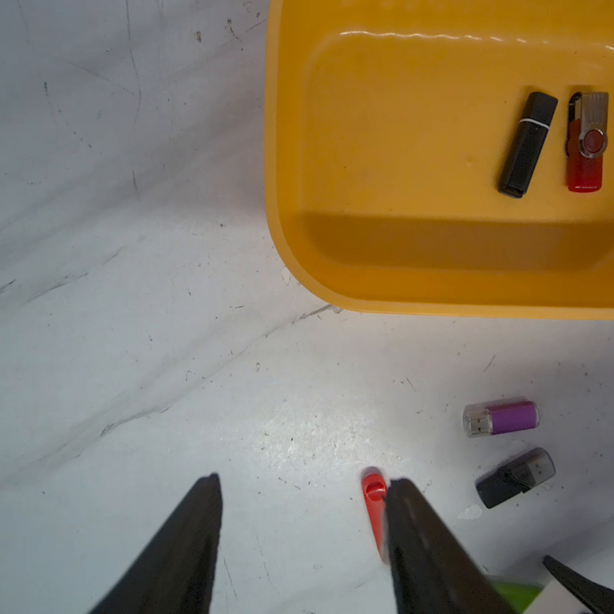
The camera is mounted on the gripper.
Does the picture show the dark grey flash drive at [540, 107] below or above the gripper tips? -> Above.
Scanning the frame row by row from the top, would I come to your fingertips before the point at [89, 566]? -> Yes.
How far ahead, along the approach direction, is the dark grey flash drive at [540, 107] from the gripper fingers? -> Approximately 17.0 cm.
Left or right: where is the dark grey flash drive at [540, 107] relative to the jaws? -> Right.
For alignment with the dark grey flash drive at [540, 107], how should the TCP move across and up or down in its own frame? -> Right by 13.7 cm / up by 9.3 cm.
